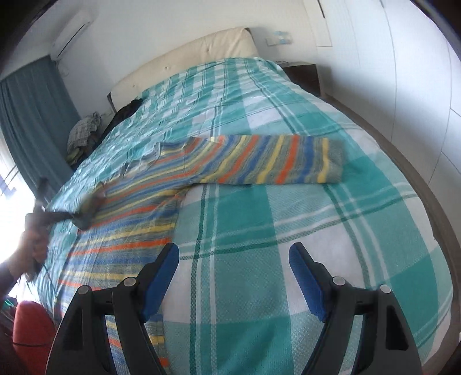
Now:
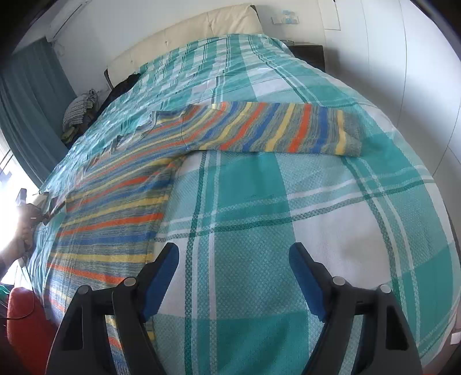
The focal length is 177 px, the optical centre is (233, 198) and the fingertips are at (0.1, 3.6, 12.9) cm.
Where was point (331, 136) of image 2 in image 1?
[315, 165]
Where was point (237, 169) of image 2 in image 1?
[233, 200]
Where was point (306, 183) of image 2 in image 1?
[290, 210]
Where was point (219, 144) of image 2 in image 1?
[217, 177]
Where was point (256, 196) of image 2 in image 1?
[248, 224]
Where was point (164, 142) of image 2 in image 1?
[168, 174]
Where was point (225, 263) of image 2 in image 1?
[223, 279]
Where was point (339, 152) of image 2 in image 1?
[321, 180]
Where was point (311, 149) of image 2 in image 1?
[296, 180]
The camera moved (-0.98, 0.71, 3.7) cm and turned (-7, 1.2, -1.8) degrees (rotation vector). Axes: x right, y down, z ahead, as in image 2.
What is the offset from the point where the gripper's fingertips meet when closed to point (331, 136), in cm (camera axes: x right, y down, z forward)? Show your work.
Match in image 1: (315, 165)
Lens distortion: too large to triangulate
Depth ≈ 19.1 cm
Right of the camera ≈ 12.5 cm
Down from the camera ≈ -7.9 cm
Offset = (right, down, depth) - fingertips = (12.5, -7.9, 19.1) - (0.1, 3.6, 12.9) = (12.4, -11.5, 6.2) cm
Between the fingers? no
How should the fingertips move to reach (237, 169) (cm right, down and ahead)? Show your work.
Match in image 1: (233, 200)
Lens distortion: small
Corrected for the turn = (233, 200) rotated by (7, -1.2, 1.8) degrees = (230, 178)
Disparity in y = 178 - 169 = 9 px, too small to triangulate
Depth ≈ 20.9 cm
Right of the camera = (x - centre x) · depth / focal length = (237 - 233) · 20.9 / 177 = 0.5 cm
Down from the camera = (y - centre y) · depth / focal length = (169 - 198) · 20.9 / 177 = -3.4 cm
Offset = (right, down, depth) - fingertips = (0.5, -3.4, 20.9) - (0.1, 3.6, 12.9) = (0.4, -7.0, 8.0) cm
Between the fingers? no
